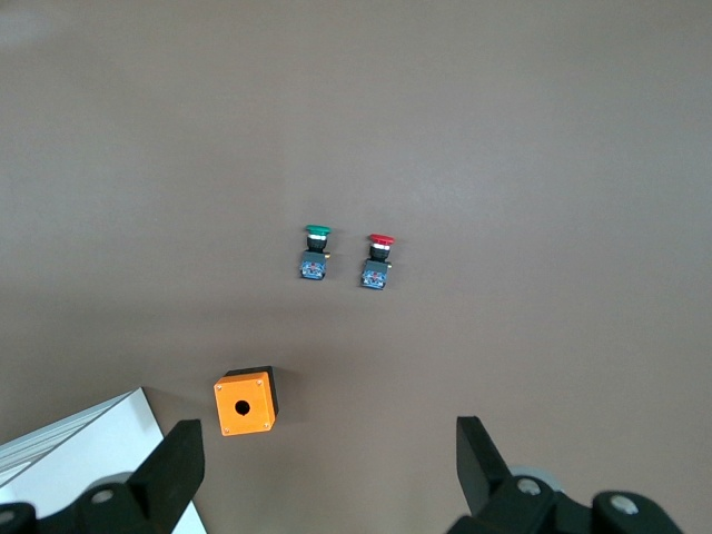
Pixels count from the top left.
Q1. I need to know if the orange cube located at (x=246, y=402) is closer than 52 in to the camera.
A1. yep

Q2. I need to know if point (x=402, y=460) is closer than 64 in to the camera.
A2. yep

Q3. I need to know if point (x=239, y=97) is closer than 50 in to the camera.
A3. yep

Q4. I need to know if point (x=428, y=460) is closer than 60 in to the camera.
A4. yep

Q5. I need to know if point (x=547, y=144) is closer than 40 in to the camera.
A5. yep

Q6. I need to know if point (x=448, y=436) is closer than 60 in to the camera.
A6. yep

